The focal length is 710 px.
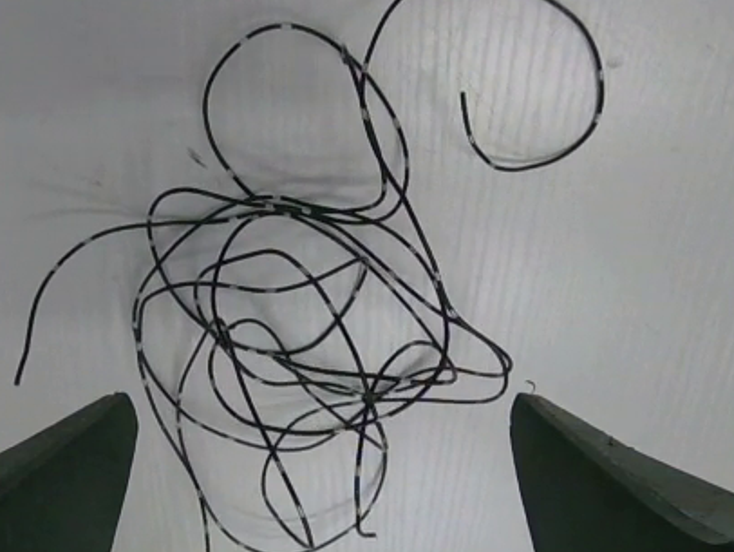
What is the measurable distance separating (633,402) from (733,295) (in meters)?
0.054

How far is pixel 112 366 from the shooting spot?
25.4 centimetres

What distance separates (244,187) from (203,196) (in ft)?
0.046

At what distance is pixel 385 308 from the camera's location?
25.8 cm

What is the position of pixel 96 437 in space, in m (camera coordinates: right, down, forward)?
(-0.049, 0.029, 0.124)

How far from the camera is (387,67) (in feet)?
0.743

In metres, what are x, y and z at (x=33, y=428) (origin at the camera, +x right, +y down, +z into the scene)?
(-0.128, 0.058, 0.260)

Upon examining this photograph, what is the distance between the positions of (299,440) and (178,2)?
0.160 metres

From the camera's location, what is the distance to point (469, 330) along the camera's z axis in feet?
0.871

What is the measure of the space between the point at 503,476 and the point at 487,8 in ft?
0.585

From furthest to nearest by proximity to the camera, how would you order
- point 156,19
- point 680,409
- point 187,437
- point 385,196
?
point 680,409 > point 187,437 > point 385,196 > point 156,19

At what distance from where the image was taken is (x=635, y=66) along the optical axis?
0.776 ft

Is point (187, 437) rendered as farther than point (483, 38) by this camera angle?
Yes

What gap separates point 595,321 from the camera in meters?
0.270

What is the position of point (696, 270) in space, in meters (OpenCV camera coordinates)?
(0.118, -0.002, 0.268)

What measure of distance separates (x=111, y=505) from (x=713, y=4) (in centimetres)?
22.3

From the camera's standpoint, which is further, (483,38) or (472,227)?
(472,227)

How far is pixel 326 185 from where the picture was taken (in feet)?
0.781

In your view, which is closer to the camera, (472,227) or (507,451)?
(472,227)

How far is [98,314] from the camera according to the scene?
246mm

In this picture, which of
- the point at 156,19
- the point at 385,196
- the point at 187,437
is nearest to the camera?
the point at 156,19

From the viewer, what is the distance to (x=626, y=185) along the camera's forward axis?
0.826ft

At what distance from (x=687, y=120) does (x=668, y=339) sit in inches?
3.22
